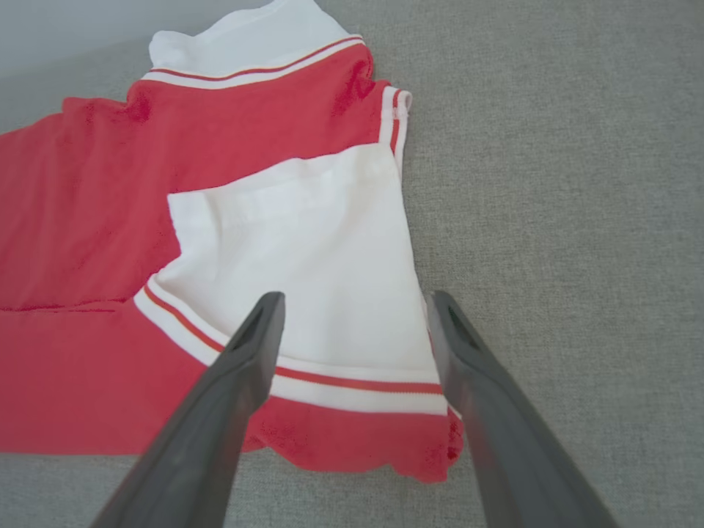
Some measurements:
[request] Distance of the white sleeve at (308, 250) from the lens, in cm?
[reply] 17.2 cm.
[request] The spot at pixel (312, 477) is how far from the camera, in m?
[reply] 0.152 m.
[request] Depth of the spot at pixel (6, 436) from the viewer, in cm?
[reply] 19.2 cm.
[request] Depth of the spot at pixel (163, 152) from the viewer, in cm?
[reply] 22.1 cm.
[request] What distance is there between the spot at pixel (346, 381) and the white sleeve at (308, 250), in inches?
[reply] 2.5 in.
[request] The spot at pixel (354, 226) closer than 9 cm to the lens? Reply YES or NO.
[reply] NO.
